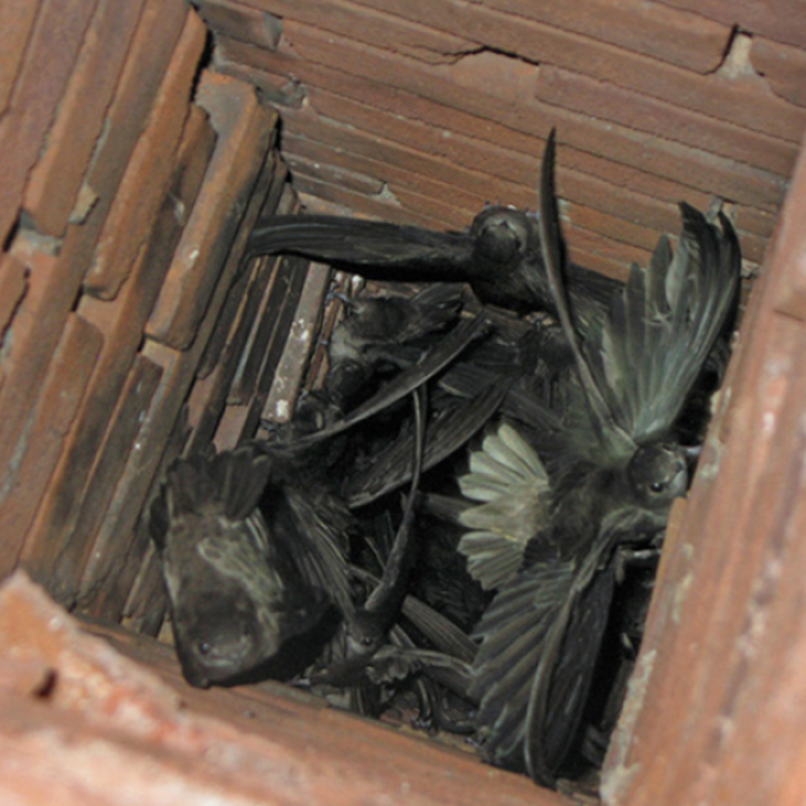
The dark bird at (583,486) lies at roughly 68.1 cm from the camera.
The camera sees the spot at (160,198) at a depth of 70.0 cm.
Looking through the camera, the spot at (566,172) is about 70.3 cm away.
